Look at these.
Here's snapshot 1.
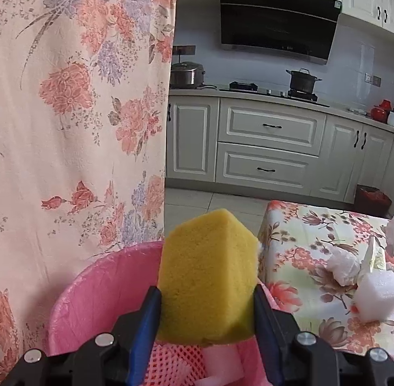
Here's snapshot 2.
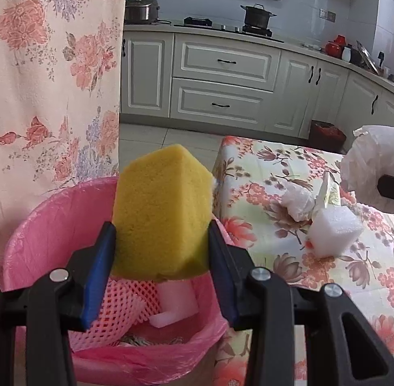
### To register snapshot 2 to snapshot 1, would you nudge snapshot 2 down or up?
down

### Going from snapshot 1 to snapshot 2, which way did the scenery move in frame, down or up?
up

